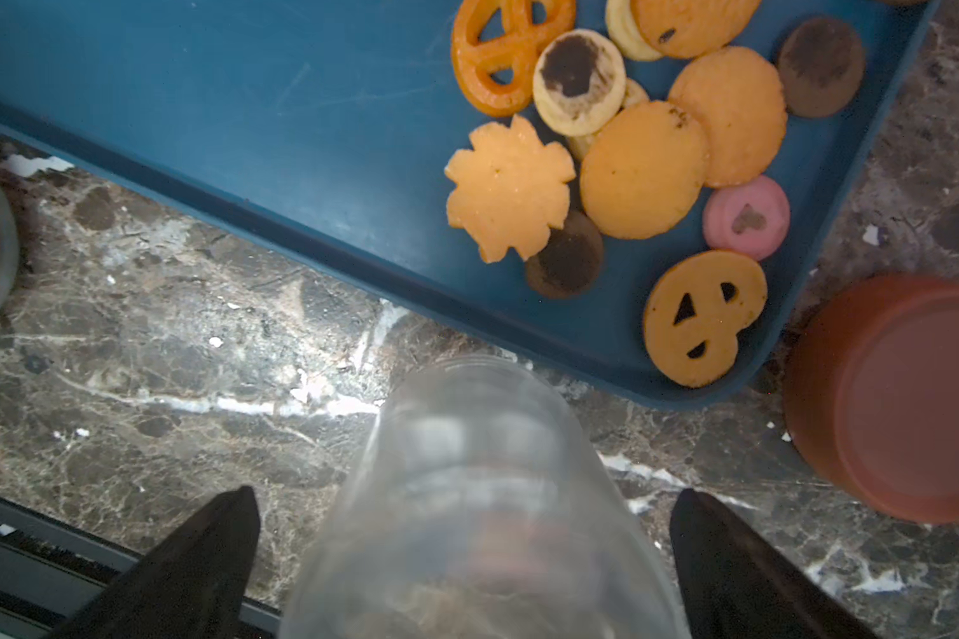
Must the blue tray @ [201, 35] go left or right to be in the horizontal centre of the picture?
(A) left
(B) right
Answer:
B
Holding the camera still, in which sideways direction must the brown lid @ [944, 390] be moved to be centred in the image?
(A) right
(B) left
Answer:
B
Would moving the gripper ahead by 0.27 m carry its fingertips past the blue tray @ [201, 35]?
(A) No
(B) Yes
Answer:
B
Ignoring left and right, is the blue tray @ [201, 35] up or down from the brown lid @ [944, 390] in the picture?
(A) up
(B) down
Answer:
A
